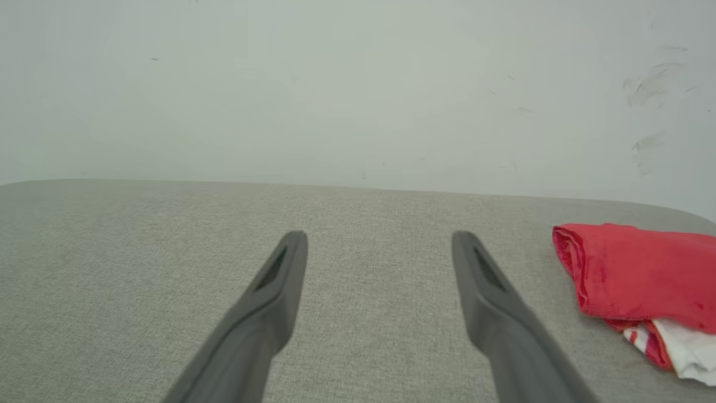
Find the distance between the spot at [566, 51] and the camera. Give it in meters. 0.540
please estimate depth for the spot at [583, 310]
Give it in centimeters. 24.4
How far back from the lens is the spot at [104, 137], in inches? 31.1
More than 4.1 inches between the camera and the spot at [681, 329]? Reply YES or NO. YES
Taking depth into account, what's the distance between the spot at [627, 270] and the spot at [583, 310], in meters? 0.050
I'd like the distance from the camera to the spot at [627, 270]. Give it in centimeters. 25.7
